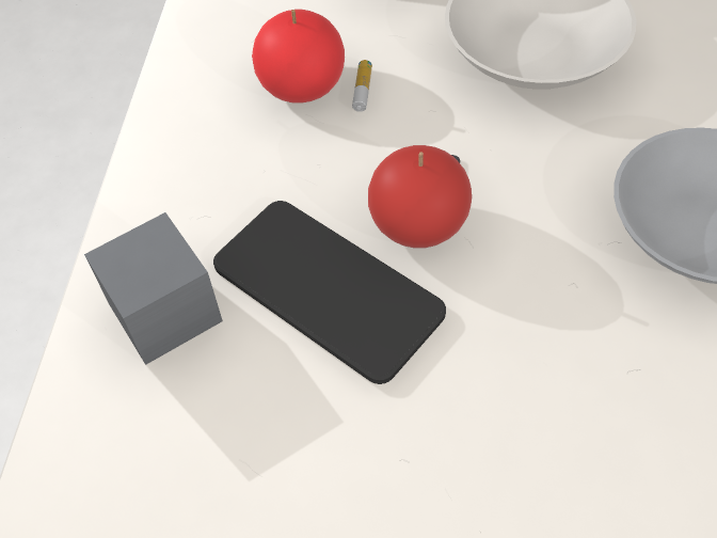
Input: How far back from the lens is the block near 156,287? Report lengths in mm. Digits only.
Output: 492
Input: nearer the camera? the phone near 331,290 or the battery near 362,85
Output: phone
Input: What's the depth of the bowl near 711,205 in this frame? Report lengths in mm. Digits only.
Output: 575
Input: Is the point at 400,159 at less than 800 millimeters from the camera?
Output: yes
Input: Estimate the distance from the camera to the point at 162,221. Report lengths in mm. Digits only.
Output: 519
